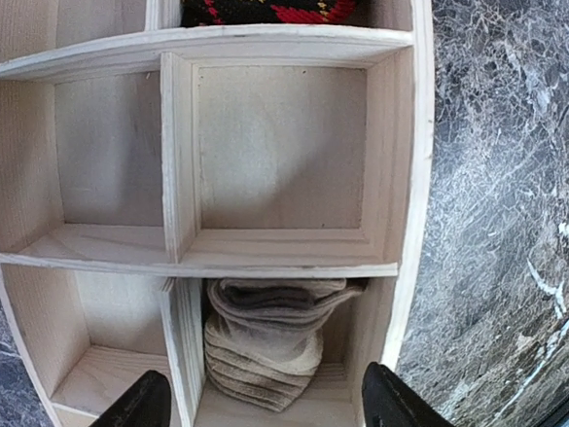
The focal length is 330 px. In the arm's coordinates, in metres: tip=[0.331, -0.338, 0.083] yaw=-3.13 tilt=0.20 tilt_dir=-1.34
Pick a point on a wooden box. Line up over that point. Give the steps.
Wooden box: pixel (125, 218)
Where the gripper would land: (269, 342)
Error right in the image ≈ -0.069 m
Error up in the image ≈ 0.037 m
Image right, in the arm's axes = (cos(yaw), sin(yaw)) = (cos(-3.13), sin(-3.13)) = (-1.000, -0.012)
Image up, in the arm's axes = (-sin(yaw), cos(yaw)) = (0.012, -1.000)
Move = error right × image right + error up × image up = -0.069 × (-1.000, -0.012) + 0.037 × (0.012, -1.000) = (0.069, -0.036) m
New position = tip + move = (0.331, -0.338) + (0.069, -0.036) = (0.400, -0.374) m
Distance to move = √(0.069² + (-0.036)²) = 0.078 m
Lined up to begin with (within 0.02 m)? 0.078 ≥ 0.02, so no
